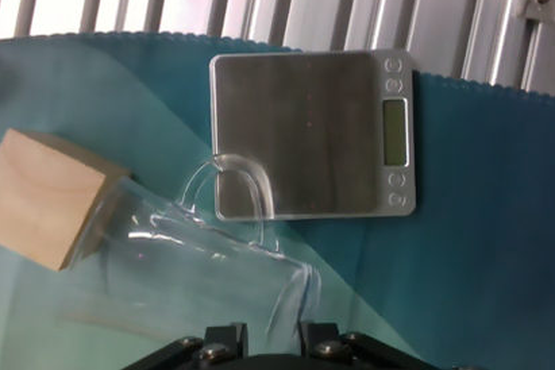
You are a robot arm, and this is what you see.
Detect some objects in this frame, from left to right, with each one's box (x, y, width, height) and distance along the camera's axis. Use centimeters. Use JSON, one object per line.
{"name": "clear plastic pitcher", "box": [68, 155, 252, 199], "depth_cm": 39.2}
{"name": "silver digital scale", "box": [211, 50, 205, 170], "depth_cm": 38.1}

